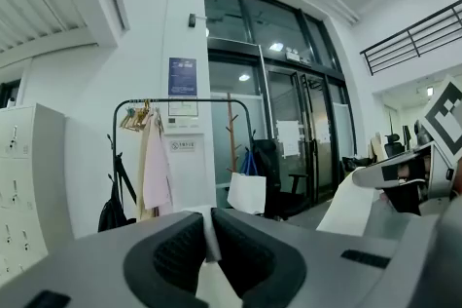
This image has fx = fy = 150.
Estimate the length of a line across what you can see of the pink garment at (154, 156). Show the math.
Actual size ≈ 50.4 cm
Opposite edges: (152, 117), (157, 207)
Size in pixels = √((157 − 152)² + (207 − 117)²) = 90 px
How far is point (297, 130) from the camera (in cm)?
225.0
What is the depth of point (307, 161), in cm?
223.8
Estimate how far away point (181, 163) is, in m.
1.462
